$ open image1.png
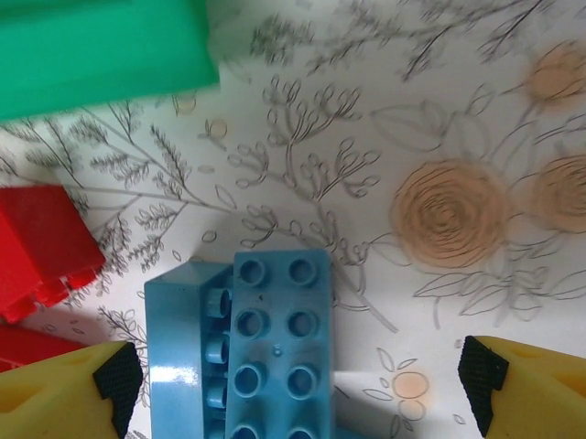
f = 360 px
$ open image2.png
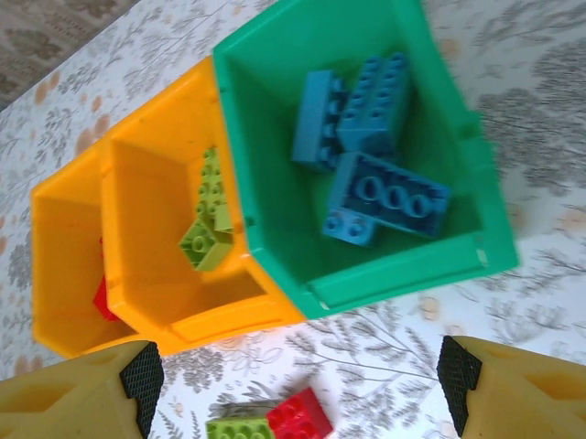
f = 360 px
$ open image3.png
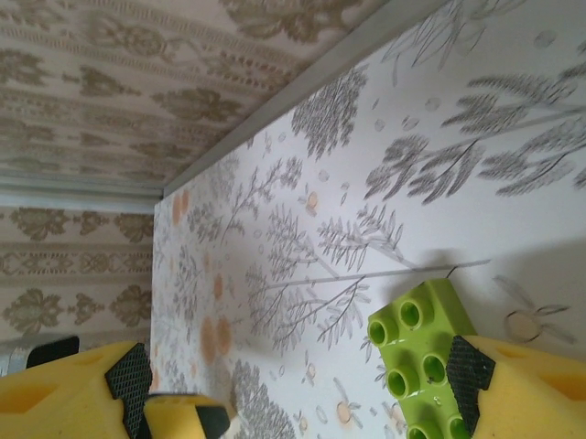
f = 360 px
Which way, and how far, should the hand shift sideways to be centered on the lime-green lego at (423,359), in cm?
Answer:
It comes to 3.6 cm to the right.
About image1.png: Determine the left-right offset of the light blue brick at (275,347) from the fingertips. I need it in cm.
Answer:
0.7 cm to the left to line up with the light blue brick at (275,347).
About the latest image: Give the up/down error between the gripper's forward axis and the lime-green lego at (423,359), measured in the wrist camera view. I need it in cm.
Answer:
I'd say 0.9 cm down.
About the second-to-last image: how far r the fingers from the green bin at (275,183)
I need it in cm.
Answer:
Something like 14.1 cm.
